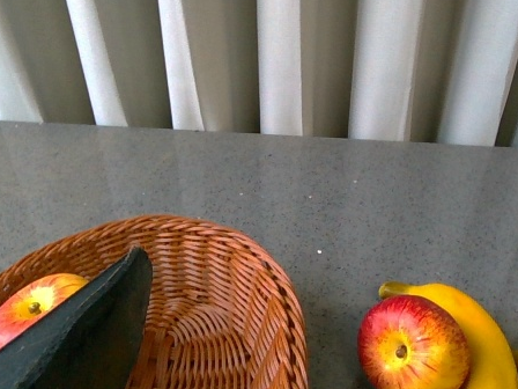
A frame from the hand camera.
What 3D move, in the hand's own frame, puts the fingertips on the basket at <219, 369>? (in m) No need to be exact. left 0.06 m, down 0.23 m, forward 0.14 m
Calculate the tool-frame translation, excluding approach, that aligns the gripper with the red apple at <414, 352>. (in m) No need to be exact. right 0.07 m, down 0.19 m
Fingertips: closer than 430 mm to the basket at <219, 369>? yes
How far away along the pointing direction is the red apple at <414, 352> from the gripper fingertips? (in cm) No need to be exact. 12 cm
